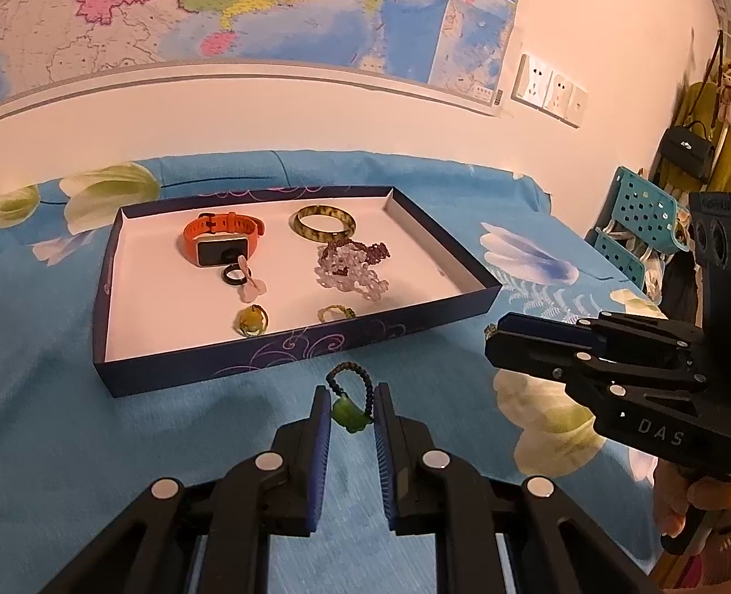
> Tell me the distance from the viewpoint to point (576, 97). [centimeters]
About 51.6 centimeters
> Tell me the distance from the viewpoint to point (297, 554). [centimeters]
About 12.1 centimeters
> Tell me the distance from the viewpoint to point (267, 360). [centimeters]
About 19.4 centimeters
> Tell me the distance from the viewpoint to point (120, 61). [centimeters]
About 21.9 centimeters
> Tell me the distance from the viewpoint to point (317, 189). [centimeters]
About 34.2 centimeters
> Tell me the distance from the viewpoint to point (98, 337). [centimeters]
About 14.9 centimeters
